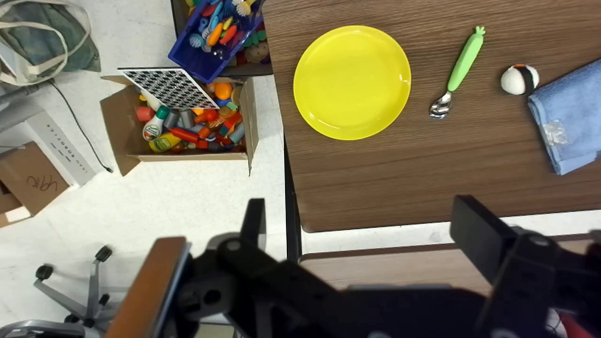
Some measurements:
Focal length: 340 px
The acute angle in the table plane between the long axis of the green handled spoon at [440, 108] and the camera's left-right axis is 73 degrees.
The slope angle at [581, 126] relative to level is 1 degree.
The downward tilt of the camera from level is 61 degrees.
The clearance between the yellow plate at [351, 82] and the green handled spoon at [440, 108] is 5 centimetres.
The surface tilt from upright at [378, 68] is 89 degrees.
